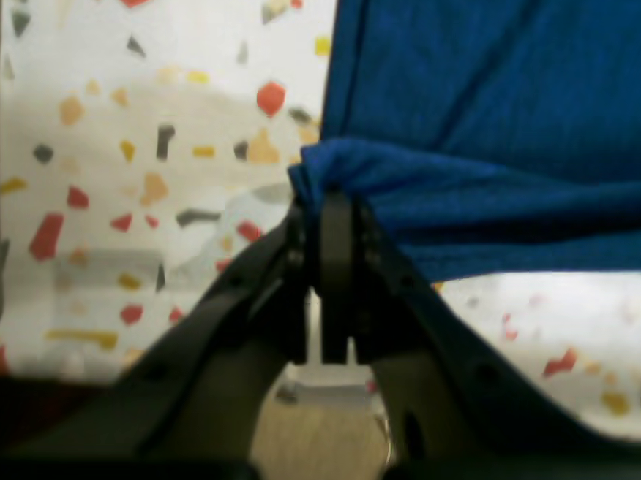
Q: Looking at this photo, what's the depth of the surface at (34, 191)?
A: 167mm
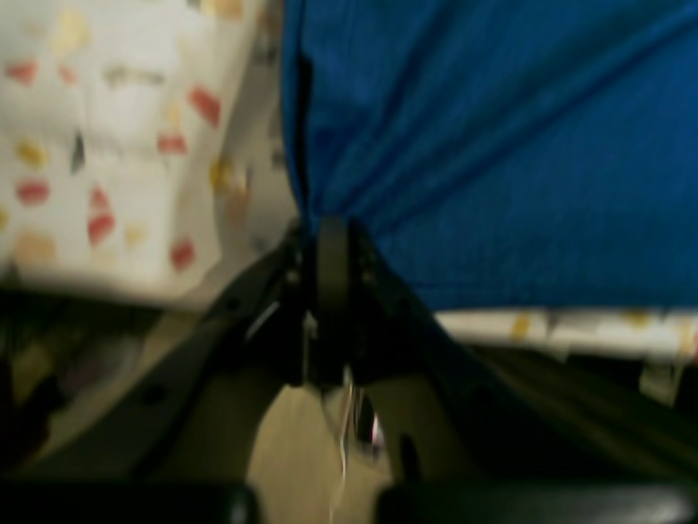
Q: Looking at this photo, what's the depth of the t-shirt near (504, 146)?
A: 154mm
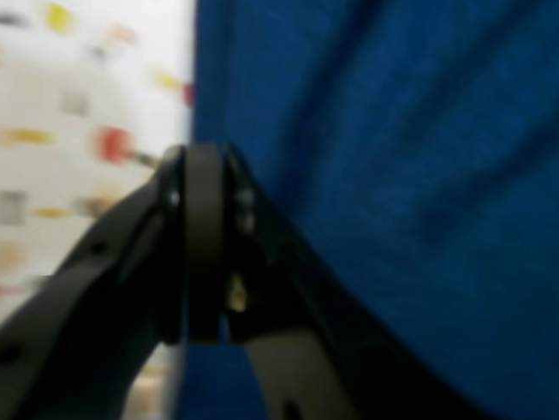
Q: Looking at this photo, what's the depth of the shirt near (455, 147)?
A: 156mm
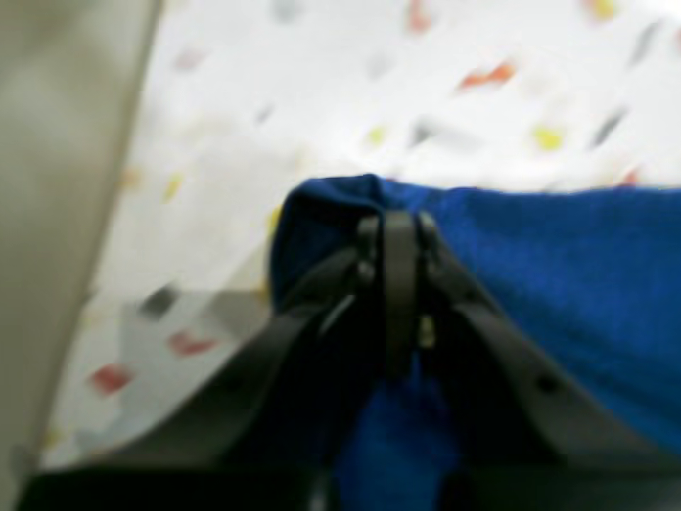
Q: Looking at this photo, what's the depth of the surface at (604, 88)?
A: 116mm
